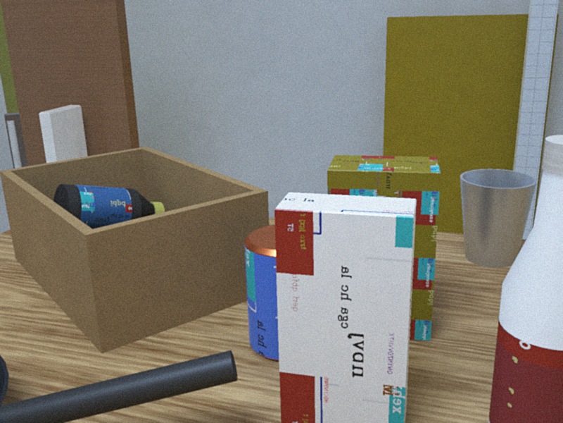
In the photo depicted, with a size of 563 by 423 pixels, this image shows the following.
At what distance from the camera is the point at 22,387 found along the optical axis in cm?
52.0

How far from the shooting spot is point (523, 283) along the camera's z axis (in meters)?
0.352

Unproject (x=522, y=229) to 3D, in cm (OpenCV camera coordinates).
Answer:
(28.8, 2.1, 71.8)

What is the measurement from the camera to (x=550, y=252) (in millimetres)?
342

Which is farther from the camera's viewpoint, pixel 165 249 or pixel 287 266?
pixel 165 249

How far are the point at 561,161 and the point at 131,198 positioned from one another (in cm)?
55.3

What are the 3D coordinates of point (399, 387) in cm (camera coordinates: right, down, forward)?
(8.4, 12.5, 42.7)

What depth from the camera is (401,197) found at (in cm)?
53.4

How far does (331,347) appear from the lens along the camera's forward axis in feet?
1.413

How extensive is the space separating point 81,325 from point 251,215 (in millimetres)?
204

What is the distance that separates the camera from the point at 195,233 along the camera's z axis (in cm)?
60.1

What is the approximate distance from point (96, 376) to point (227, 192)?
9.97 inches

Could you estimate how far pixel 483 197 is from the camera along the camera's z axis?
698 millimetres

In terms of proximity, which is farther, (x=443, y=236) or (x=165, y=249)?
(x=443, y=236)

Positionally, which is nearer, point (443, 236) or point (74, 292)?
point (74, 292)

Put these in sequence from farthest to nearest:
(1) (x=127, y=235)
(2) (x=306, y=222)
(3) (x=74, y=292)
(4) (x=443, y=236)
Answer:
(4) (x=443, y=236) → (3) (x=74, y=292) → (1) (x=127, y=235) → (2) (x=306, y=222)

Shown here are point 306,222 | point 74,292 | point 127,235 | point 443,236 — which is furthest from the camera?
point 443,236

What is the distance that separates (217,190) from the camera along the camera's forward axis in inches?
27.91

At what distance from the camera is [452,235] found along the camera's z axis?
833 mm

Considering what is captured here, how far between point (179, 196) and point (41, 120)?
3.902 feet

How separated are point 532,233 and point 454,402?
7.54 inches

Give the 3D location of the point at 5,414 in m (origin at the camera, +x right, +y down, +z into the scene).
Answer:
(-0.191, 0.141, 0.416)

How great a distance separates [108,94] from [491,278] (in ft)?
5.066
